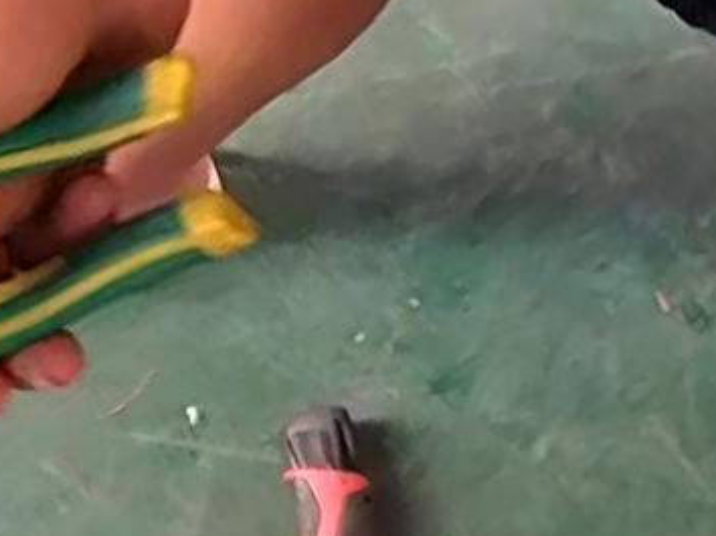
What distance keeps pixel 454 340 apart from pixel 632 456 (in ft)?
0.436

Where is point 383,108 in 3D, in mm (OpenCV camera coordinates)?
(16, -112, 905)

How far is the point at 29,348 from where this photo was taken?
292 millimetres

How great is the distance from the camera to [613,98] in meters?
0.909

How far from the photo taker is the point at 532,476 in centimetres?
79.5

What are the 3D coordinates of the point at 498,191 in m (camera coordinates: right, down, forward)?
(0.094, -0.051, 0.873)

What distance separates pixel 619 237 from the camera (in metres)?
0.868

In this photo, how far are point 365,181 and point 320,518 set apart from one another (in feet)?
0.824

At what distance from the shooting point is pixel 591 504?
0.792m

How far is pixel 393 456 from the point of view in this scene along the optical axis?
800 mm

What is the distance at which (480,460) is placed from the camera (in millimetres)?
800

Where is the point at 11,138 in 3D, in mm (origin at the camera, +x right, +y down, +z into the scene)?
(-75, -28, 267)

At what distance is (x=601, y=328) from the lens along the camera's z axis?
0.842 metres

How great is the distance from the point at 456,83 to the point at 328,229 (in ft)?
0.475

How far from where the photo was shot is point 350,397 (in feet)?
2.695
